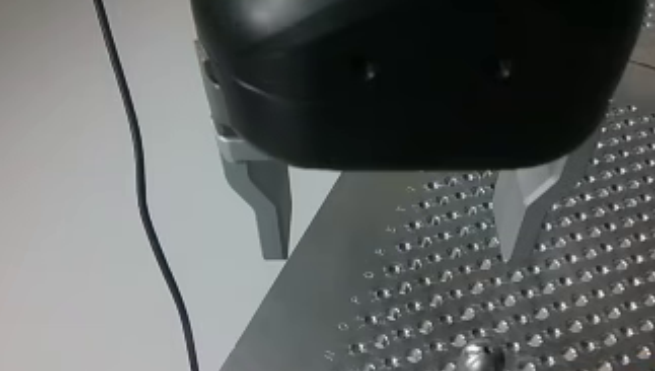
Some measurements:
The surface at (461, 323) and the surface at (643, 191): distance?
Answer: About 18.7 cm apart.
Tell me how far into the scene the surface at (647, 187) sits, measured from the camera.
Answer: I'd estimate 44.1 cm.
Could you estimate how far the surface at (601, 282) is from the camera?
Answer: 38.0 cm, roughly.
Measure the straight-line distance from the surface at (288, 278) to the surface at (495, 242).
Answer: 13.8 cm or so.
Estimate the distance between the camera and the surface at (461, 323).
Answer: Approximately 35.4 cm.
